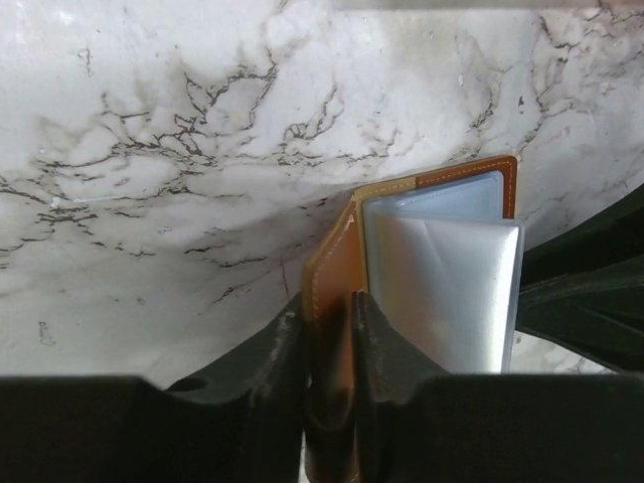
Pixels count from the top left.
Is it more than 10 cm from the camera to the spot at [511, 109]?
yes
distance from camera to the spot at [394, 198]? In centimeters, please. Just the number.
18
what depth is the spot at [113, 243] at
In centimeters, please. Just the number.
15
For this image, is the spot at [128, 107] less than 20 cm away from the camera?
yes
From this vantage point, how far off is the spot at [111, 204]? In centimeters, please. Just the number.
14
